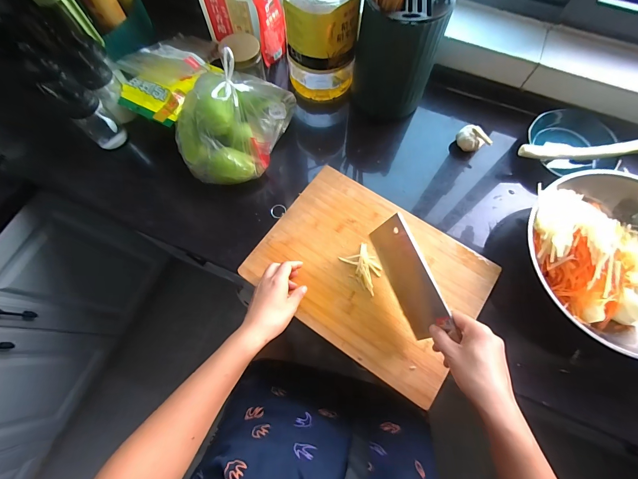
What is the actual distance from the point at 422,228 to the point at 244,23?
591mm

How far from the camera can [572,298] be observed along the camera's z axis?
48.9cm

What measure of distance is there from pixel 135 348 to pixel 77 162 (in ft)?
2.290

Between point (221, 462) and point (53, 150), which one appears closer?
point (221, 462)

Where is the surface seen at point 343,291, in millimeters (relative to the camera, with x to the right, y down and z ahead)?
(41, 88, 503)

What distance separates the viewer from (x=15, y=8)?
580 millimetres

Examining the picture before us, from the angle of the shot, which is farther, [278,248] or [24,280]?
[24,280]

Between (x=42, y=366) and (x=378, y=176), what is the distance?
1059 mm

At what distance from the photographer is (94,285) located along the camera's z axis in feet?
2.959

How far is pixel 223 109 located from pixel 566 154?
2.133 ft

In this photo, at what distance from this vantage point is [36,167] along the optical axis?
2.921ft

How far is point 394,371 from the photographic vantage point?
461 millimetres

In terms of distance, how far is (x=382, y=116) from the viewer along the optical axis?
0.638 meters

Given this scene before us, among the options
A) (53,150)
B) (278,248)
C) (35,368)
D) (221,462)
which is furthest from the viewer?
(53,150)

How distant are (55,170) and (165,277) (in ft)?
1.606

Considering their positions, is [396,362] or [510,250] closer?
[396,362]

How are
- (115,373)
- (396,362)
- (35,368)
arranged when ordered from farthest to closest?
(115,373), (35,368), (396,362)

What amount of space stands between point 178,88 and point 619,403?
960 mm

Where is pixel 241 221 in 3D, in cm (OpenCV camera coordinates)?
(-14.4, -3.3, 55.6)

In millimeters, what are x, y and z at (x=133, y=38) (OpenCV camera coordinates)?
(-433, -468, 696)

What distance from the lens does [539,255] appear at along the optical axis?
0.485 metres

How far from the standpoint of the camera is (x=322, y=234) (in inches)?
21.29

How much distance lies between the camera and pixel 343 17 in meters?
0.518
